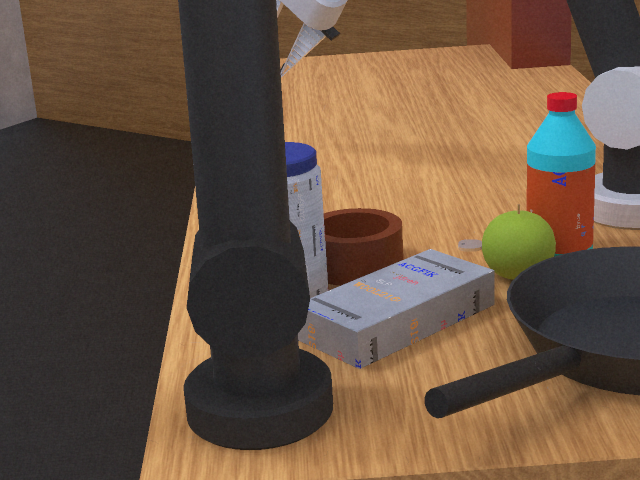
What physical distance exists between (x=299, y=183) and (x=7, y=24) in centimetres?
400.7

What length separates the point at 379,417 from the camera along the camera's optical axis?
93.1 centimetres

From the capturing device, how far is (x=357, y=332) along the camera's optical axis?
996 millimetres

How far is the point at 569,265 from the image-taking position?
1.106 metres

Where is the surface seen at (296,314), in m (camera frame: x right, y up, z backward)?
(-0.018, -0.056, -0.863)

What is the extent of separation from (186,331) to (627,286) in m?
0.429

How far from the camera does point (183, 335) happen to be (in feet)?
3.595

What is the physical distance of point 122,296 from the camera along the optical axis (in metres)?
3.121

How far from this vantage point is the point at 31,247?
11.527 ft

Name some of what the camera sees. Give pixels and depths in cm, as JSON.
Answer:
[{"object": "key", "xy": [470, 245], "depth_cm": 125.4}, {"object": "bottle", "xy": [563, 175], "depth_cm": 115.6}]

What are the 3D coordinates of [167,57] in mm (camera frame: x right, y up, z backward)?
(-590, 706, -4424)

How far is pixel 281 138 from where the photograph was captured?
85.2 cm

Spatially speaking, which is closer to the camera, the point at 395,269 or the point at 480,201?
the point at 395,269

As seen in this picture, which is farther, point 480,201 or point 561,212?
point 480,201

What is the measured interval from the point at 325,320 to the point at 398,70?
1114 millimetres

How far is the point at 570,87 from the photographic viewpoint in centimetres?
187.8

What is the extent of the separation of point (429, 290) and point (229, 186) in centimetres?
29.6

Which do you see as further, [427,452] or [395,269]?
[395,269]
